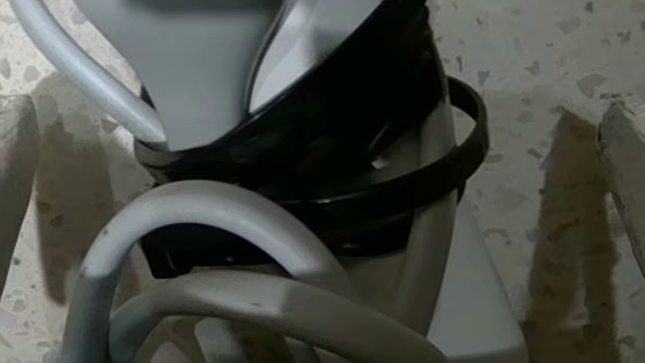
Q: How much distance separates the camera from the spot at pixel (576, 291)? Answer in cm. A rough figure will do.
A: Roughly 16 centimetres
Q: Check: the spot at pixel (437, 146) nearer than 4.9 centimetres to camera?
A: No
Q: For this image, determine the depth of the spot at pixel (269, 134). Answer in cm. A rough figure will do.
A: Roughly 10 centimetres
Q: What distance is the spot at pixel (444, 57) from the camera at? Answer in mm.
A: Roughly 143 millimetres
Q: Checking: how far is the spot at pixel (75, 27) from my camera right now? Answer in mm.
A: Roughly 130 millimetres
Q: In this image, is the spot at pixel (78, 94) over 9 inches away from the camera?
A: No
